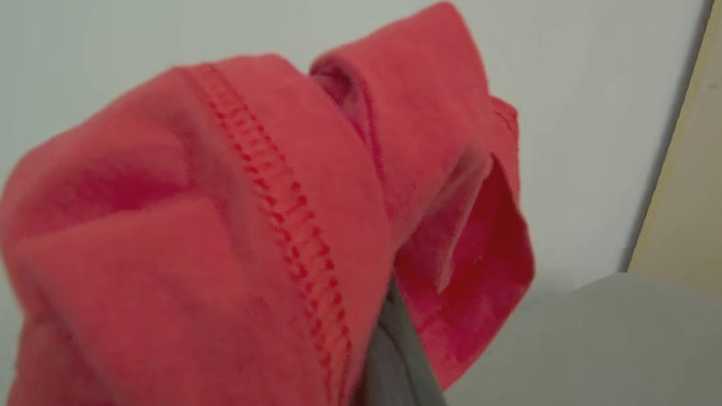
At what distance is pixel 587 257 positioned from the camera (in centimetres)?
79.2

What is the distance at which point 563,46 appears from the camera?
0.577 m

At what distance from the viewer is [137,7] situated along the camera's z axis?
0.296 metres

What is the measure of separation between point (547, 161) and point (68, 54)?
22.66 inches

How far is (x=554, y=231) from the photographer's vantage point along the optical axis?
69.8cm

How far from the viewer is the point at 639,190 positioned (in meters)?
0.828

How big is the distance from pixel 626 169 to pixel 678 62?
207 millimetres

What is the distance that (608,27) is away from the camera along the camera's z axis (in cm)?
62.6

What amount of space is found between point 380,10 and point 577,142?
40.7 cm

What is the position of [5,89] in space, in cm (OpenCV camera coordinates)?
(-23.2, -7.4, 26.6)

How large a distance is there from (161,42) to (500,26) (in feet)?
1.222

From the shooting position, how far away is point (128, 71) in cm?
30.5

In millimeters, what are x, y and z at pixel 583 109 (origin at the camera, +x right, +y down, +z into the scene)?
(325, -138, 649)

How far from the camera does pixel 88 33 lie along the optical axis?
284 mm

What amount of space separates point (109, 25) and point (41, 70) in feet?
0.177

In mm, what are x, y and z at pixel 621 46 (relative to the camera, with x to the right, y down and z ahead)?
(388, -234, 659)

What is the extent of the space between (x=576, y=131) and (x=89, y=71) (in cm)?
62.4

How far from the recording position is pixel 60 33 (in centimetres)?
27.4
